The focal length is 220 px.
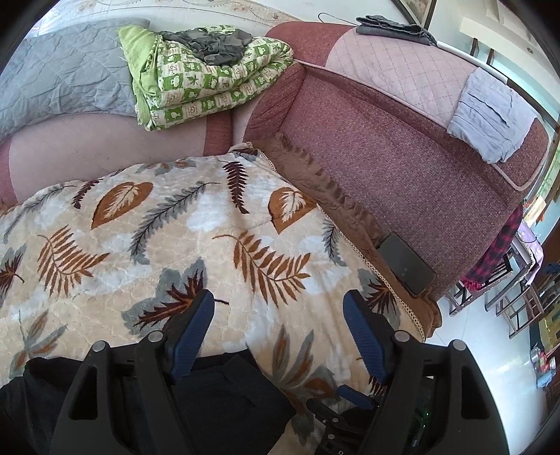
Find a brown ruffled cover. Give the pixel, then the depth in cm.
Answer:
(315, 186), 60.6 cm

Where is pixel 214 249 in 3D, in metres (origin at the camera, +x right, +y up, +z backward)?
(-0.104, -0.024, -0.334)

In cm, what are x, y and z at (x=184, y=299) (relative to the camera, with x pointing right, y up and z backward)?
(-13.3, -9.1, -27.5)

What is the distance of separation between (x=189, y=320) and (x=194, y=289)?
0.22 metres

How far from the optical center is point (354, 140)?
52.2cm

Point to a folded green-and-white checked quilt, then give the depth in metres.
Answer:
(207, 77), 0.378 metres

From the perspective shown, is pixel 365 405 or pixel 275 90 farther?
pixel 275 90

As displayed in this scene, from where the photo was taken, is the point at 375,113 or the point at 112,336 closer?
the point at 112,336

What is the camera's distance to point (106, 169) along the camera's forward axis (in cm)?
41.3

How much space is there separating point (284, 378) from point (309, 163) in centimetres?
56.4

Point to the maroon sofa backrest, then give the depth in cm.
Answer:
[385,147], 46.1 cm

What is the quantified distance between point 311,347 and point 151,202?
0.40 m

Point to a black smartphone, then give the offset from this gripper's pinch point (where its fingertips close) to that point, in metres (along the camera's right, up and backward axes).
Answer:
(406, 263), offset (0.300, -0.032, -0.308)

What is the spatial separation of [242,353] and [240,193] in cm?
35.6

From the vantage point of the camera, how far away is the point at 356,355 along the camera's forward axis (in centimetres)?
27.7

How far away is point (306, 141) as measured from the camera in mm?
635

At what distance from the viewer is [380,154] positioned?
475 millimetres

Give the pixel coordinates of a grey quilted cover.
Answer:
(67, 74)

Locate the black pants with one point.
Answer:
[224, 396]

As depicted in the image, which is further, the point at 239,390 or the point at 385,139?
the point at 385,139

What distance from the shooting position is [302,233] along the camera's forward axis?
44.7 centimetres

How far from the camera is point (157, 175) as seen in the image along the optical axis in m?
0.45

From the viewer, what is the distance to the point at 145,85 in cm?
31.1
